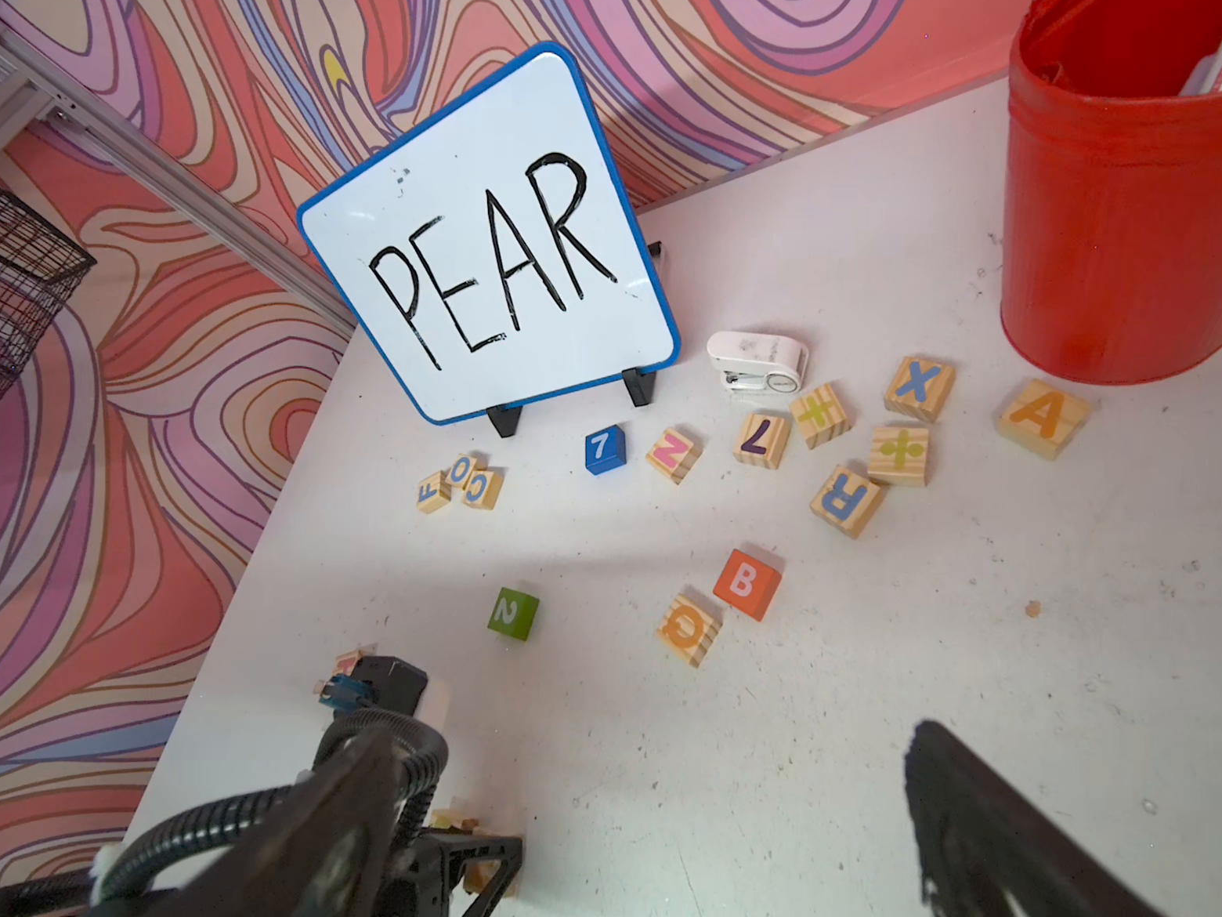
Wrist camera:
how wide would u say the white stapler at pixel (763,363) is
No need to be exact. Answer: 5 centimeters
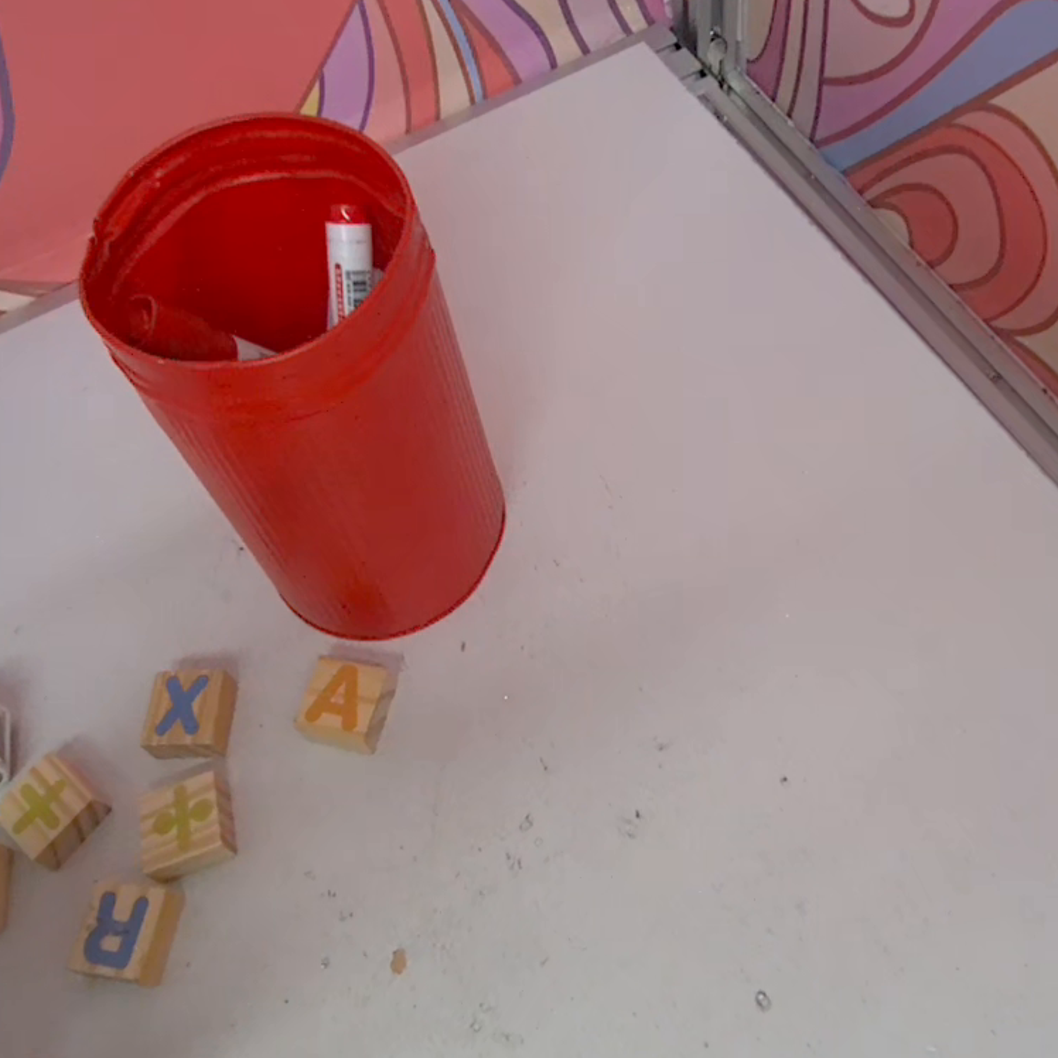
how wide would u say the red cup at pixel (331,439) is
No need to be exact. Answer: 10 centimeters
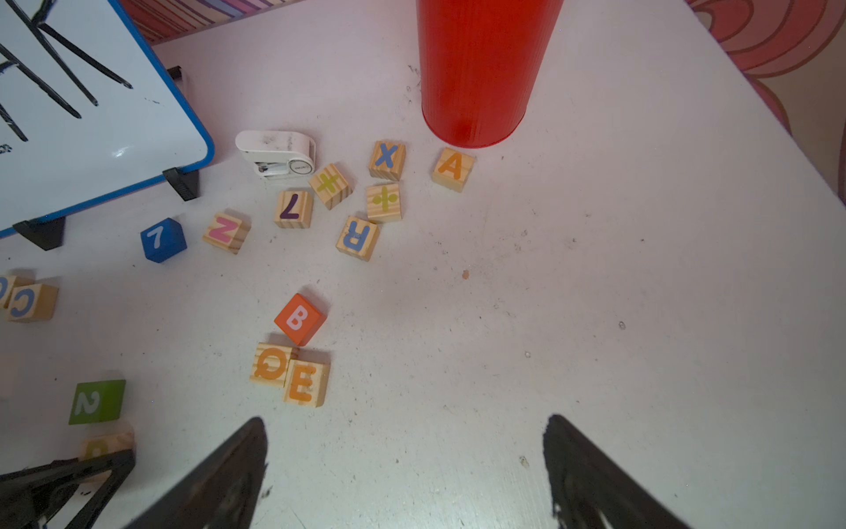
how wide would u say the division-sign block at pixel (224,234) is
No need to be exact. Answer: 4 centimeters
